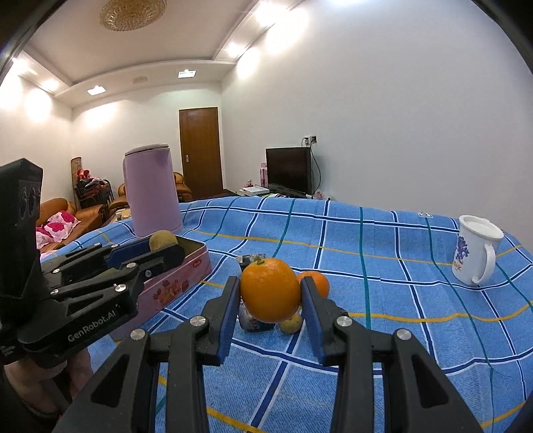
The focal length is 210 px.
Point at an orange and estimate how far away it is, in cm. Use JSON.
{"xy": [270, 293], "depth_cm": 10.6}
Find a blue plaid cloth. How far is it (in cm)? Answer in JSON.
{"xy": [385, 263], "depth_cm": 30.5}
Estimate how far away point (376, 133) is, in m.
1.217
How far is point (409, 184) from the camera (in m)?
1.094
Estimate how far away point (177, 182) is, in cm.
353.7
